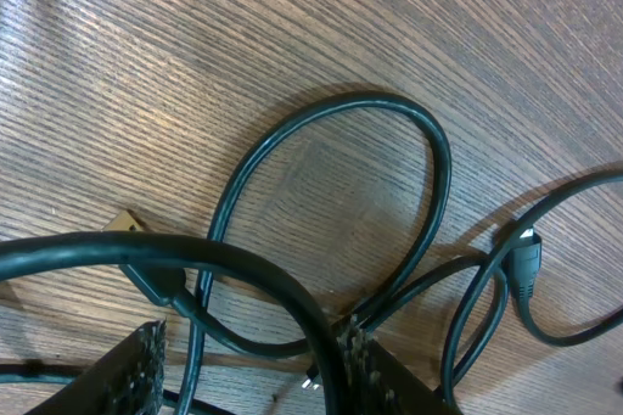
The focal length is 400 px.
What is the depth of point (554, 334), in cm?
24.0
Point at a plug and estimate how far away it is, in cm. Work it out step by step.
Pixel: (522, 258)
Endpoints: (505, 258), (539, 267)
Apparent size = sqrt((539 - 505)^2 + (267 - 258)^2) = 35 px
Real size ≈ 1.8 cm
Depth = focal length * real size / apparent size = 400 * 1.8 / 35 = 20.6 cm
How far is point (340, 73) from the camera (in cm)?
13.1
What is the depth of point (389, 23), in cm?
12.8
